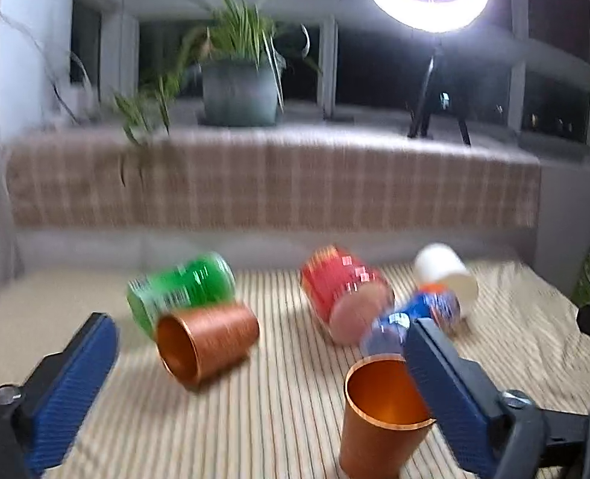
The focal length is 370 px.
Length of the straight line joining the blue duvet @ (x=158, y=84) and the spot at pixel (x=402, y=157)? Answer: not in view
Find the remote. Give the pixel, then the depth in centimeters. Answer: not in the image
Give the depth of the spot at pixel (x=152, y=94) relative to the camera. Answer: 43 cm
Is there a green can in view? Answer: yes
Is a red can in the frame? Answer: yes
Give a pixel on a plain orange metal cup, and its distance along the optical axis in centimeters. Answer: (x=379, y=423), 20 cm
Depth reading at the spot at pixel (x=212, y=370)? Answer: 32 cm
